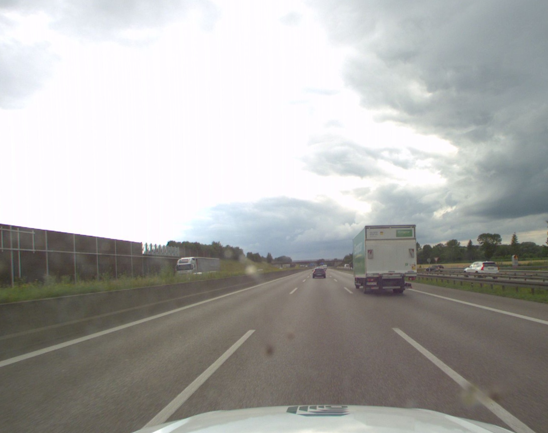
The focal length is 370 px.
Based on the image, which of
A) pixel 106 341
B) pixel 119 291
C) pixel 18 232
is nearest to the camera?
pixel 106 341

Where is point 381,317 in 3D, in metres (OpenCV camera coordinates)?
(3.19, 2.91, 10.45)

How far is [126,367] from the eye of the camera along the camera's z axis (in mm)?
5848

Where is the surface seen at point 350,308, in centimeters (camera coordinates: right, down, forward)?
(278, 325, 1294)

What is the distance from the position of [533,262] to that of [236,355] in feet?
238

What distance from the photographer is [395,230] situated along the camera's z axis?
1698 centimetres

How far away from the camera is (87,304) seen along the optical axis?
33.5ft

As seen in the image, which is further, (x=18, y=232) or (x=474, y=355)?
(x=18, y=232)

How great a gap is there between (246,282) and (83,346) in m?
23.8

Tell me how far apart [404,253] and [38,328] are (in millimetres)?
13912

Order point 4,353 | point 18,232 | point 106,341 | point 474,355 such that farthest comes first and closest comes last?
point 18,232
point 106,341
point 4,353
point 474,355

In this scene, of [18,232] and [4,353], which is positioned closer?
[4,353]

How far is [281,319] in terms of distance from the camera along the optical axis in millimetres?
10677

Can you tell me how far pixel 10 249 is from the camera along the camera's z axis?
41300 mm

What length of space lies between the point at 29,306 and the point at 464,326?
9806 millimetres

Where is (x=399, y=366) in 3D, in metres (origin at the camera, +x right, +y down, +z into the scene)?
(1.90, 2.20, 5.21)

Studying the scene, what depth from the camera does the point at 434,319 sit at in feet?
31.0

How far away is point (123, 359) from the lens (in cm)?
643

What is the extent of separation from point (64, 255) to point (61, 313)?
45.9 meters

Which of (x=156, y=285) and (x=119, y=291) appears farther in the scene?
(x=156, y=285)

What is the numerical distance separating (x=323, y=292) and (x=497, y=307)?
1082cm

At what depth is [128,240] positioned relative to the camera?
216 feet

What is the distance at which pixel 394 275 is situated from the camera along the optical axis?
16.6 metres
